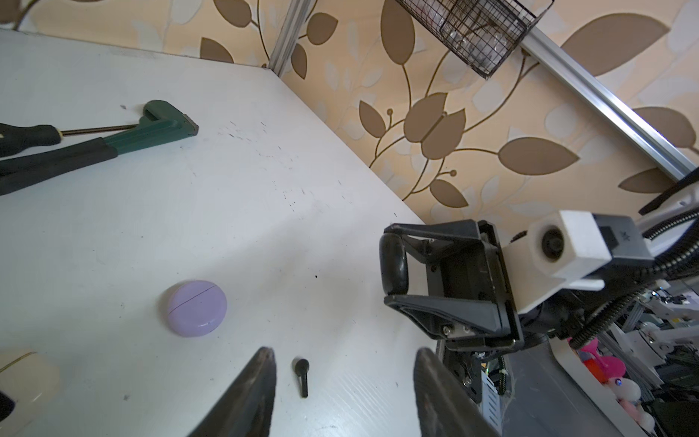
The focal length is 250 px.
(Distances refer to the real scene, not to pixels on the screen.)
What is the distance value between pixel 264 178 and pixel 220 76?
0.958ft

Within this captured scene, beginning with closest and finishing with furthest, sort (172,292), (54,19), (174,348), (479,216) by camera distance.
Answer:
(174,348), (172,292), (54,19), (479,216)

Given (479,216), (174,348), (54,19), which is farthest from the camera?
(479,216)

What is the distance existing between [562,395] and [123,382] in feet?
2.460

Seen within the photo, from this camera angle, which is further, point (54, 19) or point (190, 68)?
point (190, 68)

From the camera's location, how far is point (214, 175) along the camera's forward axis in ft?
1.186

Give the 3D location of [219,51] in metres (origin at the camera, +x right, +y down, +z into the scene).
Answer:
(-0.311, -0.373, 0.594)

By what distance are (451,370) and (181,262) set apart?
39.5 centimetres

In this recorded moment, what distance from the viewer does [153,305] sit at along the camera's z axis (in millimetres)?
227

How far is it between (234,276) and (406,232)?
0.205 metres

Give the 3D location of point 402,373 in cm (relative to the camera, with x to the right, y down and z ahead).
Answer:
(7.2, 19.7, 33.9)

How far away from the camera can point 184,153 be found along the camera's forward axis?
35.5 centimetres

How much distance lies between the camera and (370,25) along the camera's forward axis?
2.097 ft

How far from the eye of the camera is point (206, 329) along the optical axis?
0.227m

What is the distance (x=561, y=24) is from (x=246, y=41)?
2.278 ft

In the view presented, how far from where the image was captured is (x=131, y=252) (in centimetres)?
24.3

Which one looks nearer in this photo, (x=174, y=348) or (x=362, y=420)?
(x=174, y=348)

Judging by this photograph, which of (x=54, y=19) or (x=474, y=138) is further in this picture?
(x=474, y=138)

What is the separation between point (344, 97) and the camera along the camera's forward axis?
730 mm

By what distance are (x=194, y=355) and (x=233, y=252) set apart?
0.113 metres

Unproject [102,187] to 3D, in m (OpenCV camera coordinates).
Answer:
(-0.264, -0.031, 0.263)

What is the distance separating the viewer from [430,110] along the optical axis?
2.124 feet

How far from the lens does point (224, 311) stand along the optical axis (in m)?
0.245
